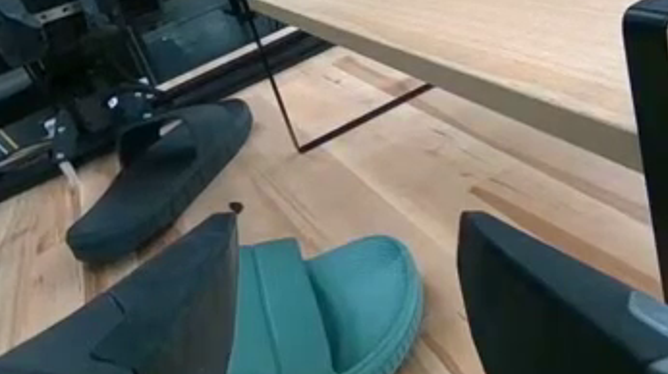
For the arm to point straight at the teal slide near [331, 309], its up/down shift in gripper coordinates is 14 cm down.
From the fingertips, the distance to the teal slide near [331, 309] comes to 22 cm.
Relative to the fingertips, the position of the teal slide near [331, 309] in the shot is lower.
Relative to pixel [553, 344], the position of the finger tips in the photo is higher.
